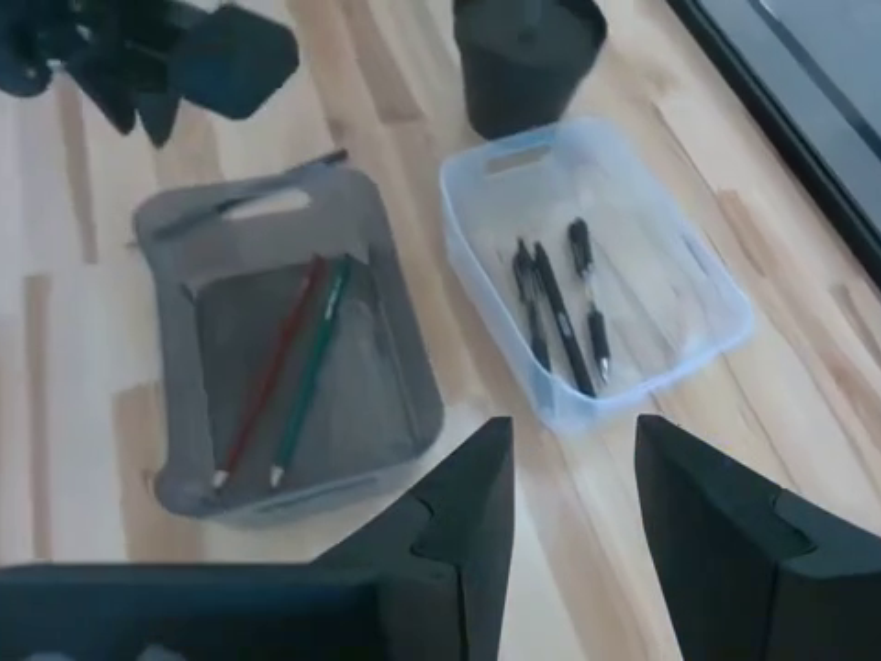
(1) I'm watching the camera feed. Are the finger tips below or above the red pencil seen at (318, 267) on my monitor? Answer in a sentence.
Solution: The finger tips appear below the red pencil seen at (318, 267) in the photo.
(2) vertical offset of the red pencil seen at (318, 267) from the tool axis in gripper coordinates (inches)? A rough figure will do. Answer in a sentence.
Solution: The up/down offset of the red pencil seen at (318, 267) from the tool axis, in the gripper's frame, is 2 in down.
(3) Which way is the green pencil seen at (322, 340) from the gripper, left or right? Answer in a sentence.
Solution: Aligning the TCP with the green pencil seen at (322, 340) requires a shift to the left.
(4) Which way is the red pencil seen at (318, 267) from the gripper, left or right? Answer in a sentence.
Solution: Aligning the TCP with the red pencil seen at (318, 267) requires a shift to the left.
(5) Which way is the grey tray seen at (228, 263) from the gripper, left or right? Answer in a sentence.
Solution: Aligning the TCP with the grey tray seen at (228, 263) requires a shift to the left.
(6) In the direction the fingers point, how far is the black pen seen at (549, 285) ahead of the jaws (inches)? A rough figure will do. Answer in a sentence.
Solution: Looking down the gripper's axis, the fingertips are behind the black pen seen at (549, 285) by 13 in.
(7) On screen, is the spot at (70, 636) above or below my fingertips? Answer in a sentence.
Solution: In the image, the spot at (70, 636) is below the fingertips.
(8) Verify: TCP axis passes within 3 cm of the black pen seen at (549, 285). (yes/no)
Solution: No
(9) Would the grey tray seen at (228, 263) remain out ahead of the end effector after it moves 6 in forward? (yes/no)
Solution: Yes
